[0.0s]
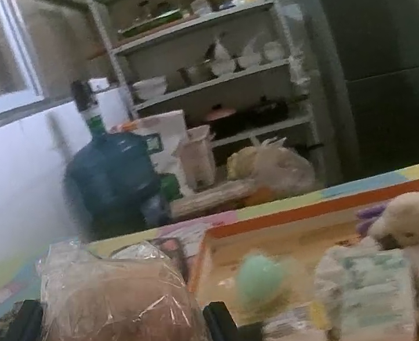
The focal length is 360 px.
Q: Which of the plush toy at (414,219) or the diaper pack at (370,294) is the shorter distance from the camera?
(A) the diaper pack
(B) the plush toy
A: A
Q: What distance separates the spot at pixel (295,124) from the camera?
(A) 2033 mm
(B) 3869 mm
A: A
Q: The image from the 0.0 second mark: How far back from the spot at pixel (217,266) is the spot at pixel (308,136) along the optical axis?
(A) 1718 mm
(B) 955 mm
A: A
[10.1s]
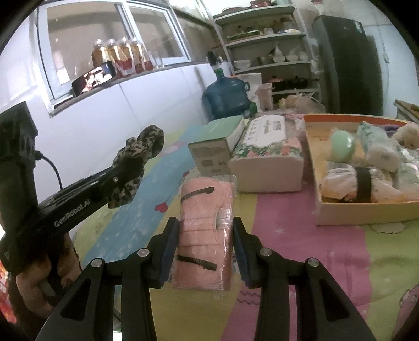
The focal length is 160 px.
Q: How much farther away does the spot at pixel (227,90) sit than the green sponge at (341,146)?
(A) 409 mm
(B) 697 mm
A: B
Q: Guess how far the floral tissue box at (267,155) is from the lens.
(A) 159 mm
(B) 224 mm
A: A
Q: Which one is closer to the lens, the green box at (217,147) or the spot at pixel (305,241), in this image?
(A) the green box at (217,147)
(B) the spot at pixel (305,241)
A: B
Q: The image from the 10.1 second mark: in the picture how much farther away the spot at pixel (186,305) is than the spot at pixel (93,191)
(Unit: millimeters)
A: 20 mm
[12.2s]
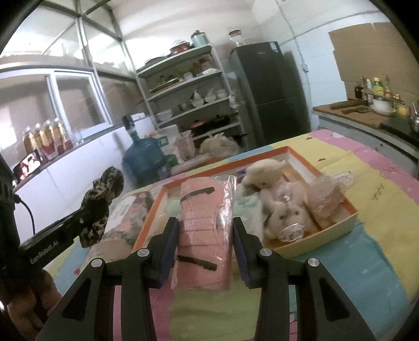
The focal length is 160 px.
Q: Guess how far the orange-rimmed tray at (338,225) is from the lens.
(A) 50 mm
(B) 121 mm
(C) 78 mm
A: B
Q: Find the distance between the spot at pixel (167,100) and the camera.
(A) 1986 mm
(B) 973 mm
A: A
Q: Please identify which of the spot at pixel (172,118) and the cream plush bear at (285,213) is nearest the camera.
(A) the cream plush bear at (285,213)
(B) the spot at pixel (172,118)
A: A
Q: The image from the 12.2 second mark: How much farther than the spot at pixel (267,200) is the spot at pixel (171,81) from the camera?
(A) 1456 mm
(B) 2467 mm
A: A
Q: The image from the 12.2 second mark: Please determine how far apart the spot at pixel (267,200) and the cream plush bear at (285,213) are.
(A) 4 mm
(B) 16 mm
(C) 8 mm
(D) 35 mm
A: D
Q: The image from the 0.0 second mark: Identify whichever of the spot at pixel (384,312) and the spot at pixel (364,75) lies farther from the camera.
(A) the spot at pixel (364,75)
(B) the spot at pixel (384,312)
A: A
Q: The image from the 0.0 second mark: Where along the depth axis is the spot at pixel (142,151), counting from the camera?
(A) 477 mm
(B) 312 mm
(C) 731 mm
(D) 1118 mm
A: D
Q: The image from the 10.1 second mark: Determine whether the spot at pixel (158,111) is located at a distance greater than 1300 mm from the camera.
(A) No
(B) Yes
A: A
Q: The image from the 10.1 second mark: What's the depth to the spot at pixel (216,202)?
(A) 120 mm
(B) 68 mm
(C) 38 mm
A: A
